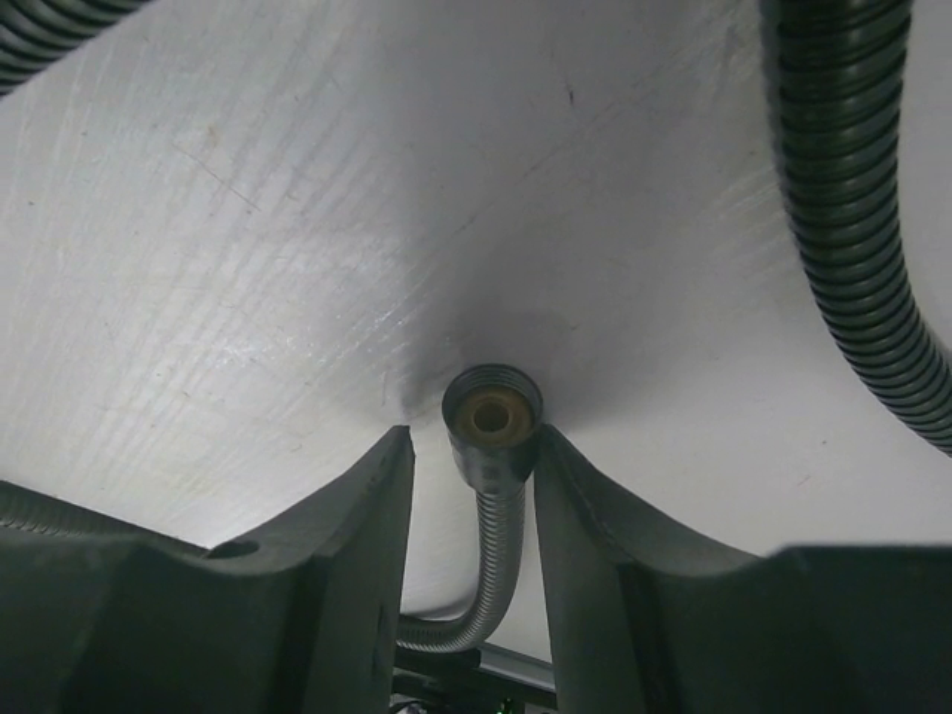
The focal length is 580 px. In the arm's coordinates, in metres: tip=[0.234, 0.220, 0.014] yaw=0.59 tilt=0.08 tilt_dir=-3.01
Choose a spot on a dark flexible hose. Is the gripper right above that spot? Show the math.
Dark flexible hose: pixel (841, 45)
Where the gripper would land: (472, 432)
Gap right in the picture ≈ 0.047 m
Gap up in the picture ≈ 0.096 m
Picture right, in the arm's axes = (cos(yaw), sin(yaw)) = (cos(0.59), sin(0.59)) = (0.831, 0.556)
Picture up, in the arm's axes = (-sin(yaw), cos(yaw)) = (-0.556, 0.831)
Move = gap right × picture right + gap up × picture up = 0.047 × (0.831, 0.556) + 0.096 × (-0.556, 0.831) = (-0.014, 0.106) m
New position = tip + move = (0.234, 0.220) + (-0.014, 0.106) = (0.220, 0.326) m
Length of the move = √((-0.014)² + 0.106²) = 0.107 m
Lined up (within 0.02 m)? 0.107 ≥ 0.02, so no
